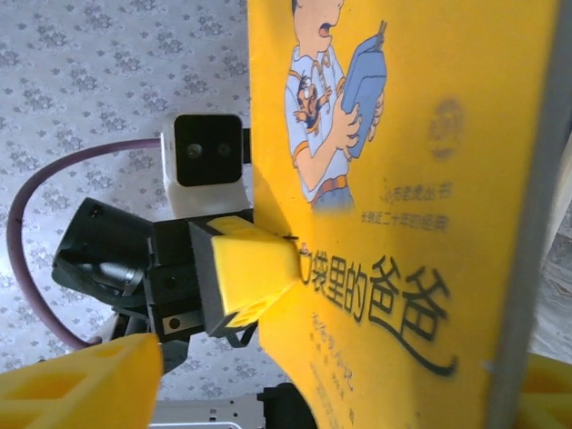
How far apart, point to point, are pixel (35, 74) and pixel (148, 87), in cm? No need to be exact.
19
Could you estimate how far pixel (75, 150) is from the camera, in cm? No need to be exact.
67
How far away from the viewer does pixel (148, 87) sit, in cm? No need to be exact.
68
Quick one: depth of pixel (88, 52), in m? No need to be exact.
0.65
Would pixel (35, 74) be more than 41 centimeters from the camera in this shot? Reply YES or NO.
YES
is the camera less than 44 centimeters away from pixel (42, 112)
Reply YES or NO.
NO
